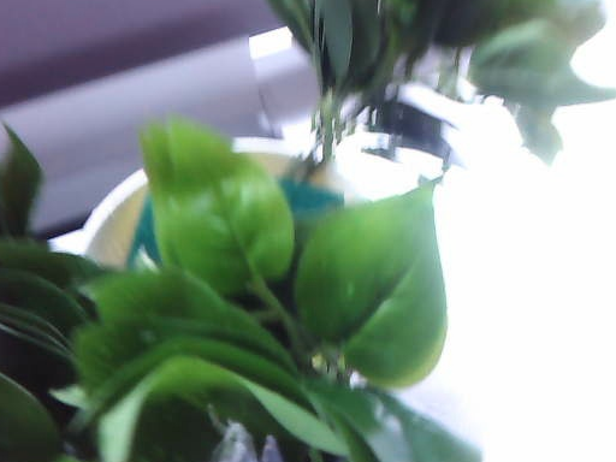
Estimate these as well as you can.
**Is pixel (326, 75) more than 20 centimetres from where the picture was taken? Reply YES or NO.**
YES.

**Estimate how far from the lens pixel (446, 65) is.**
Approximately 23.7 centimetres.

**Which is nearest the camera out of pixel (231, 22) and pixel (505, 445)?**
Pixel (505, 445).

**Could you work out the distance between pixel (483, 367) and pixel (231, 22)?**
Approximately 35.5 centimetres.

